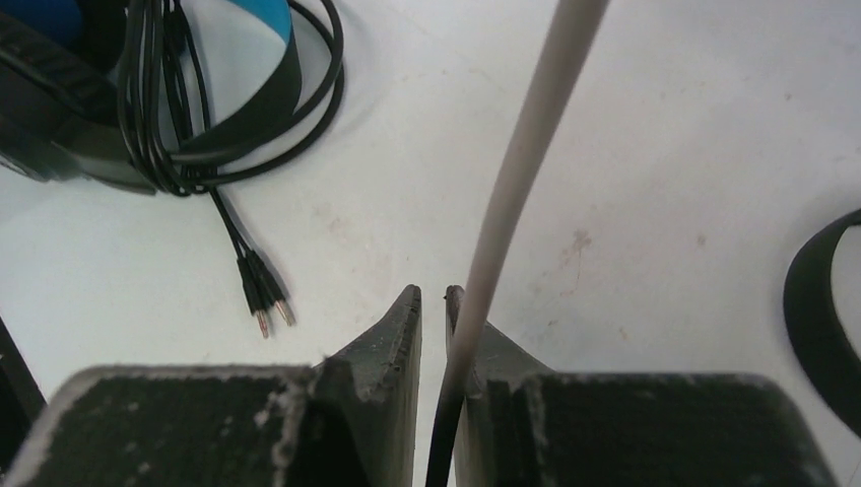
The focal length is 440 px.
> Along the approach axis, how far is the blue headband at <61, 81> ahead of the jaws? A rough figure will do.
10 cm.
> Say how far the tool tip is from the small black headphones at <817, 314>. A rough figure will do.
19 cm.
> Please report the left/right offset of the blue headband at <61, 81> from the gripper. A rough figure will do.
Left: 17 cm.
